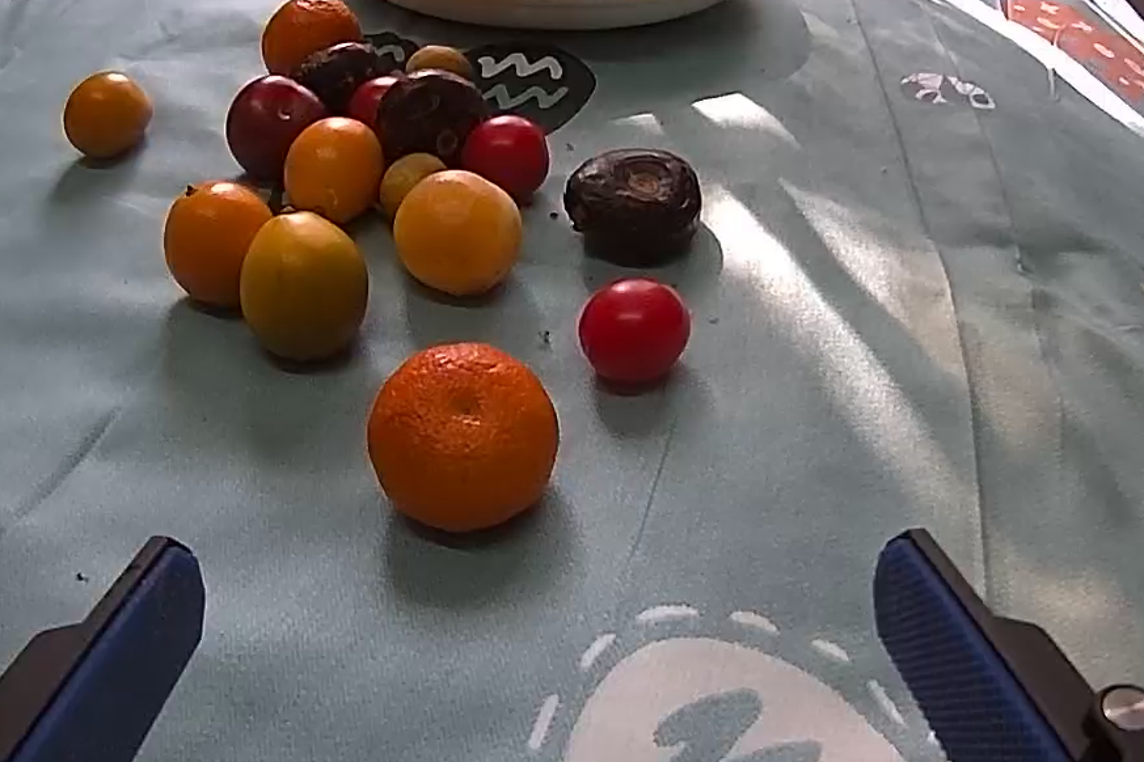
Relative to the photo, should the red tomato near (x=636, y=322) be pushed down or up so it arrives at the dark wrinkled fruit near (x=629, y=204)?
up
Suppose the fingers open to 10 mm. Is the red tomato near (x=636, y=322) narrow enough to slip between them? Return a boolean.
false
